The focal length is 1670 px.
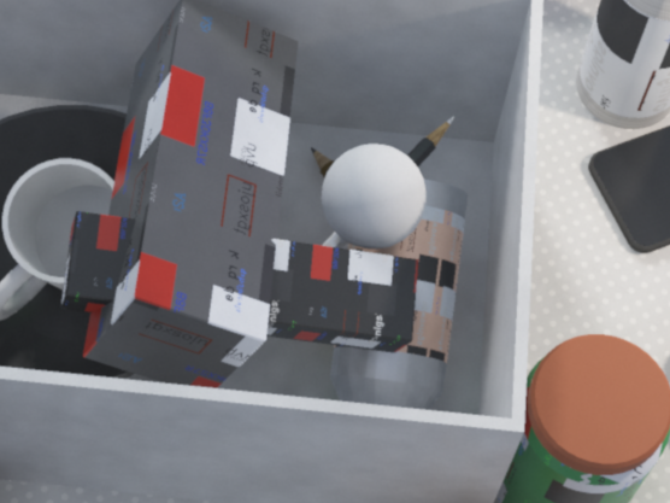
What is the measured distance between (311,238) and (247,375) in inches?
3.91

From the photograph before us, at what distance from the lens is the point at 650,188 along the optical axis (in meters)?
1.058

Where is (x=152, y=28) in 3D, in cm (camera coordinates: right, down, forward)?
(-10.8, -13.2, 98.8)

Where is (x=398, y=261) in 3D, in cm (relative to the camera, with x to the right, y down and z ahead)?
(3.4, 0.5, 88.9)

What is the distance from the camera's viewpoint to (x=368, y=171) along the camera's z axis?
882mm

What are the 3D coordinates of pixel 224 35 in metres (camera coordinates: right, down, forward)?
(-0.061, -0.120, 0.931)

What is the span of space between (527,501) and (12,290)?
1.017ft

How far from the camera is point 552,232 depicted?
1.052 meters

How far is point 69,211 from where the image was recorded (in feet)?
3.327

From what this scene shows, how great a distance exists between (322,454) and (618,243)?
279mm

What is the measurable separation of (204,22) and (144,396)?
0.227 metres

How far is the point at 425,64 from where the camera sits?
0.997 m

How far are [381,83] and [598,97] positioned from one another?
147 mm

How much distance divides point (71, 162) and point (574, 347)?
0.972ft

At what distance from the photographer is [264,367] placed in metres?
1.002

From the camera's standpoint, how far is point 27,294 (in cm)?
98.7

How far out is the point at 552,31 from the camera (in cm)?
111.5

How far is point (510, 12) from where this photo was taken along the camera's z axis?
940 millimetres
